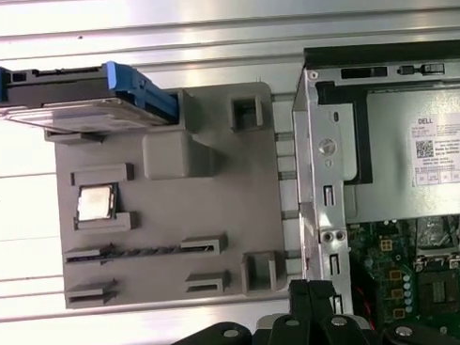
I'm curious how wide the square chip at 438,288 is. Answer in cm. Tell me briefly. 4.0 cm
Measure how far the blue bracket at 125,79 and the square chip at 438,288 are from each other. Answer in cm. Answer in a sentence. I'd say 32.9 cm.
